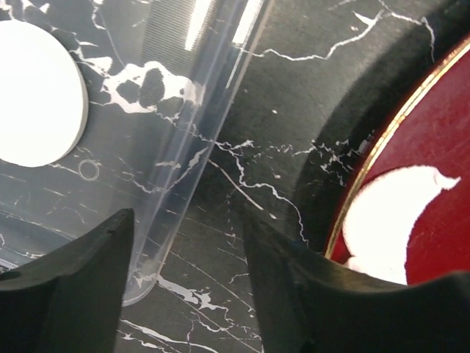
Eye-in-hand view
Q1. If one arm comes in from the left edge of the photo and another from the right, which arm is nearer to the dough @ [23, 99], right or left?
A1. left

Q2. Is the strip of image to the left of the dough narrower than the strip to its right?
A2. yes

